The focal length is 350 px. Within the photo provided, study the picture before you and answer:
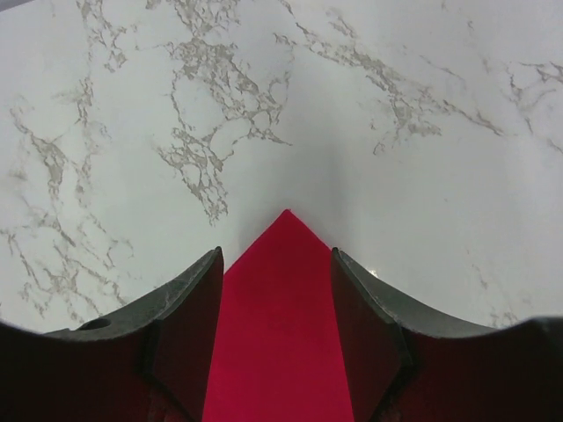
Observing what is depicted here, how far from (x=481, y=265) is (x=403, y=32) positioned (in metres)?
0.119

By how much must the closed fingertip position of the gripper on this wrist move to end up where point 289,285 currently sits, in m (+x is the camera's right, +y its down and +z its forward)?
(0.007, 0.016, 0.023)

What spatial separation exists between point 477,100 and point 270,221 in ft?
0.378

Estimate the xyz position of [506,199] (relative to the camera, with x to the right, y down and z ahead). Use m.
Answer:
(0.108, -0.006, 0.163)

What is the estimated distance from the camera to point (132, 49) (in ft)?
0.580

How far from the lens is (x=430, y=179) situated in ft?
0.543

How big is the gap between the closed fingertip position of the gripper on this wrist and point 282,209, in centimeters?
3.2

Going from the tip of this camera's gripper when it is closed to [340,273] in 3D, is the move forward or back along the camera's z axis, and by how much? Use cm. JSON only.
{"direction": "back", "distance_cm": 2.2}

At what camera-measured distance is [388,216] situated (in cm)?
16.8

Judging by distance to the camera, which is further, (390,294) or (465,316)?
(465,316)

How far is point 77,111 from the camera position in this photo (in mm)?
180

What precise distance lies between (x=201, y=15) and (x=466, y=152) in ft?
0.486

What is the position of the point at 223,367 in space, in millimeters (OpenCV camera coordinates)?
(-29, 80, 176)

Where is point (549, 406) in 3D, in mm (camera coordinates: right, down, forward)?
(27, 20, 34)

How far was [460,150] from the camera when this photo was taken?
16.4 cm

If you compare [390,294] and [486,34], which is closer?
[390,294]

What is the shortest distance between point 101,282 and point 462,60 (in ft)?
0.702

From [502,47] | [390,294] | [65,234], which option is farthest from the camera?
[65,234]

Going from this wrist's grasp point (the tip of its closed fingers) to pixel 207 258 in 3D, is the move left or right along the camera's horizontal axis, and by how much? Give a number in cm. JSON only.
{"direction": "left", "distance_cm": 2.6}

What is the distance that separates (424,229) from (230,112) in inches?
4.41

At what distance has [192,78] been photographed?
0.174m

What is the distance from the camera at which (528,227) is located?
0.162 metres

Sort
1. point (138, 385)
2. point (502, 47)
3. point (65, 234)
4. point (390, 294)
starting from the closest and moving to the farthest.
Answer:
point (138, 385)
point (390, 294)
point (502, 47)
point (65, 234)

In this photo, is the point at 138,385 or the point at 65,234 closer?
the point at 138,385

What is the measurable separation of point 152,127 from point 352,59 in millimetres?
106

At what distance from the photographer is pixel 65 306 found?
18.4 centimetres

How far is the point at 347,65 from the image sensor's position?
168mm
